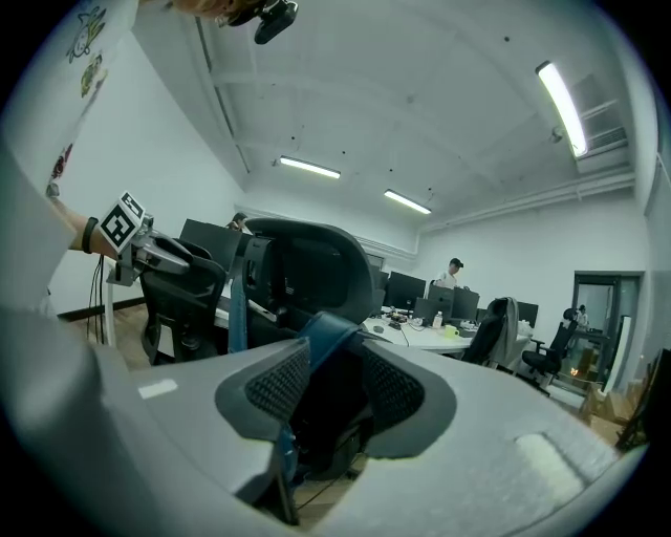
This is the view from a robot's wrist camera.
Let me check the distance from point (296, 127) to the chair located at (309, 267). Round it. 10 feet
